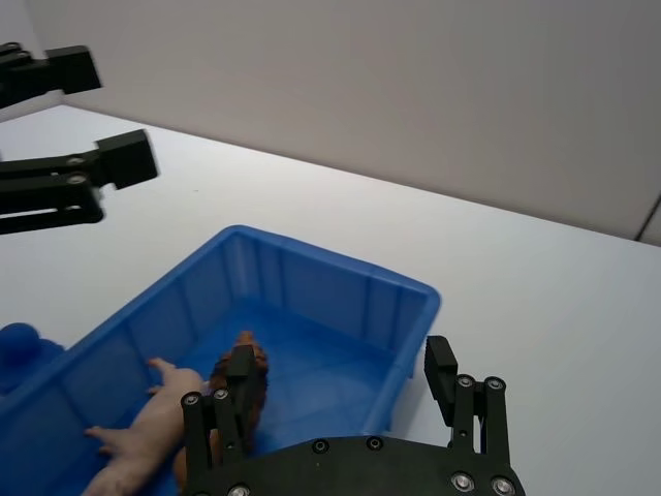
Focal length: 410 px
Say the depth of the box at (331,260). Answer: 30.0 centimetres
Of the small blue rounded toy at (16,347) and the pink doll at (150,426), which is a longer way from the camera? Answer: the small blue rounded toy
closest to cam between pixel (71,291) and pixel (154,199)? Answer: pixel (71,291)
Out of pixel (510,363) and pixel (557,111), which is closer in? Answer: pixel (510,363)
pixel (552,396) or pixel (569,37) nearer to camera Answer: pixel (552,396)
